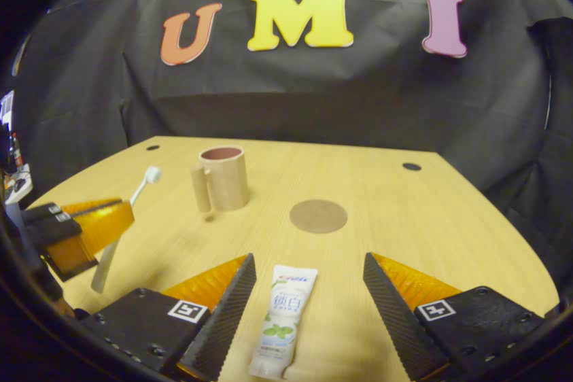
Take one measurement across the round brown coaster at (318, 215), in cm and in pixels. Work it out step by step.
Real size ≈ 9.2 cm
Opposite edges: (289, 216), (347, 216)
Size in pixels = 347 - 289 = 58 px
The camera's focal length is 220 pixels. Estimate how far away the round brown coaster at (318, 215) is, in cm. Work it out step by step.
Distance = focal length × real size / size in pixels = 220 × 9.2 / 58 = 34.9 cm
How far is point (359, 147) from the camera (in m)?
0.687
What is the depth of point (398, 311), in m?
0.071
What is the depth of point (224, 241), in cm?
26.5
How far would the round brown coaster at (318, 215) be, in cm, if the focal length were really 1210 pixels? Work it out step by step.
Distance = focal length × real size / size in pixels = 1210 × 9.2 / 58 = 191.9 cm
